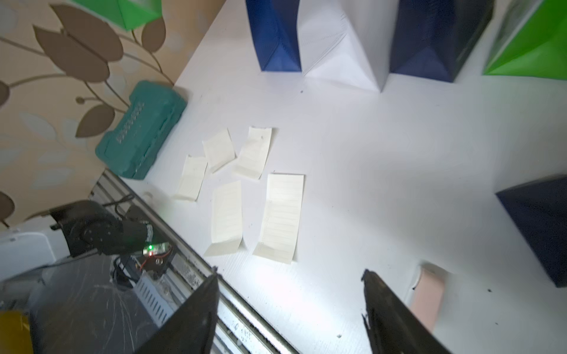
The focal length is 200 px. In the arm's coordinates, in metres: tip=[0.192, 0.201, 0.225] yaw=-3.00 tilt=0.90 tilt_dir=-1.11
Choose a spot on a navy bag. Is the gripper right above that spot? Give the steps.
Navy bag: at (272, 15)
Spot straight below the gripper: (345, 268)
Gap right in the picture ≈ -0.075 m
Gap up in the picture ≈ 0.386 m
Picture right, in the arm's axes = (cos(yaw), sin(yaw)) = (cos(-3.00), sin(-3.00)) = (-0.990, -0.141)
Picture up, in the arm's axes = (-sin(yaw), cos(yaw)) = (0.141, -0.990)
Move = gap right * picture right + gap up * picture up = -0.075 * (-0.990, -0.141) + 0.386 * (0.141, -0.990) = (0.129, -0.372) m
Goal = tip + move = (0.192, 0.201) + (0.129, -0.372) = (0.321, -0.171) m
Length of the move = sqrt(0.129^2 + (-0.372)^2) = 0.394 m
Lined up (within 0.02 m)? 0.394 >= 0.02, so no
